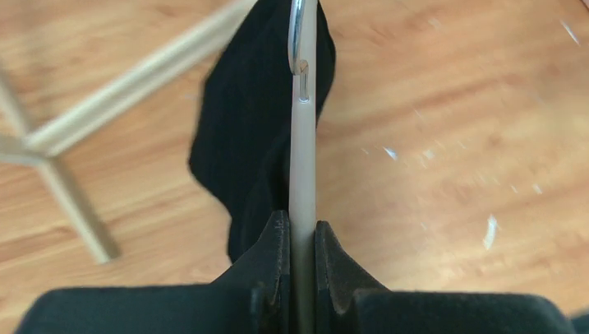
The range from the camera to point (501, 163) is 38 cm.
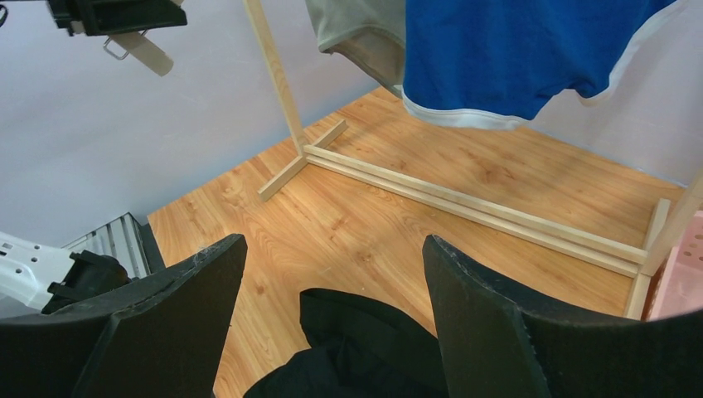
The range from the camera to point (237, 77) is 75 cm.
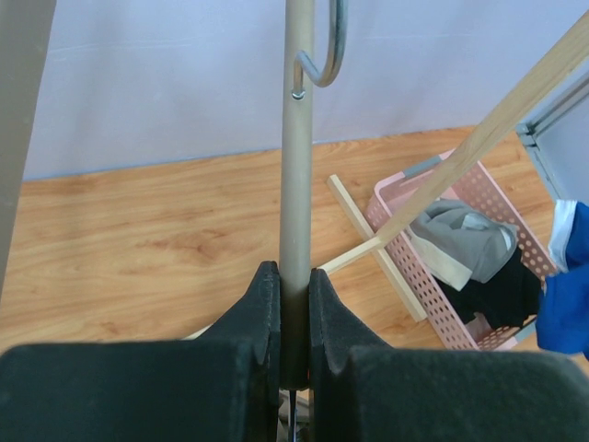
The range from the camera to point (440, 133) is 78 cm.
